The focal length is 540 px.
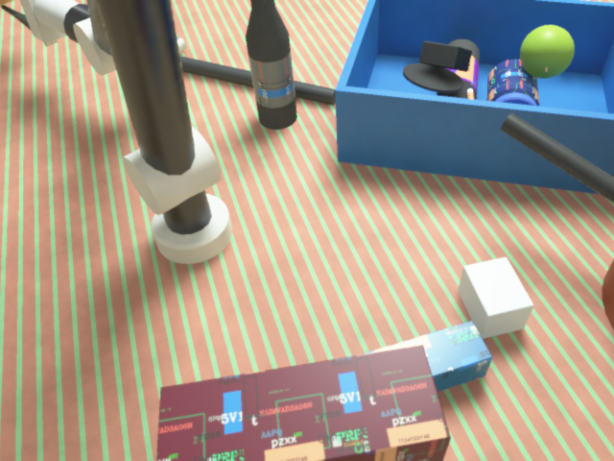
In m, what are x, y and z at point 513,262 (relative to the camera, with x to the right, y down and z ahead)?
(0.249, 0.039, 0.638)

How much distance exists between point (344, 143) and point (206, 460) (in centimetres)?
52.0

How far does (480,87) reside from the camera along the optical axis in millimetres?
870

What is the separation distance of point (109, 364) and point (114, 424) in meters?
0.07

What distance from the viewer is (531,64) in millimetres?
718

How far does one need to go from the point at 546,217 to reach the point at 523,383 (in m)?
0.24

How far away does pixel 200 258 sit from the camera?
664mm

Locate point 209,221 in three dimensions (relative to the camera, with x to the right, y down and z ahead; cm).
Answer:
(-11.7, -1.1, 66.8)

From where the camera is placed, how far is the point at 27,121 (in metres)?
0.89

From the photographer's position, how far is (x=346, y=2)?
109.3 cm

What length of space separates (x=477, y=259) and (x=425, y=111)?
0.20m

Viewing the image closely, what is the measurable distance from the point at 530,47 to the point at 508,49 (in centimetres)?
18.5

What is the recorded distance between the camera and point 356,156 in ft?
2.50

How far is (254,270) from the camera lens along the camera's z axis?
0.66 meters

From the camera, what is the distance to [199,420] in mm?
320

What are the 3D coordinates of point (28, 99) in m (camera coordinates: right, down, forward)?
(-0.455, -0.215, 0.926)

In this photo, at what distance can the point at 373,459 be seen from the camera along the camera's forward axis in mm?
309

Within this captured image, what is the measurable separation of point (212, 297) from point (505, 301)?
12.82 inches
